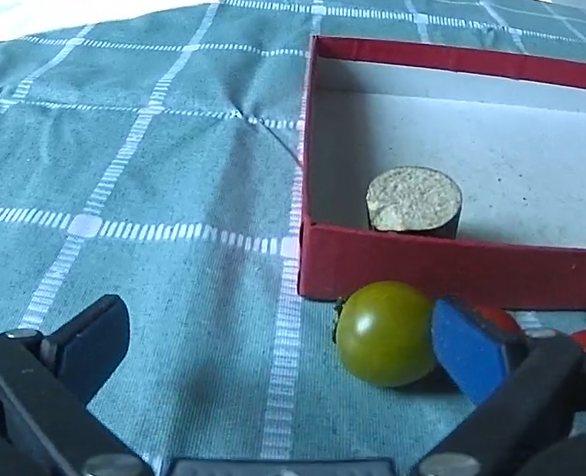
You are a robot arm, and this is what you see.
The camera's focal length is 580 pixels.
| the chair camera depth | Not in view |
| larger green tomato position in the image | <387, 331> |
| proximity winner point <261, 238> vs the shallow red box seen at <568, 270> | The shallow red box seen at <568, 270> |
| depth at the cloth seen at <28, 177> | 25.0 cm |
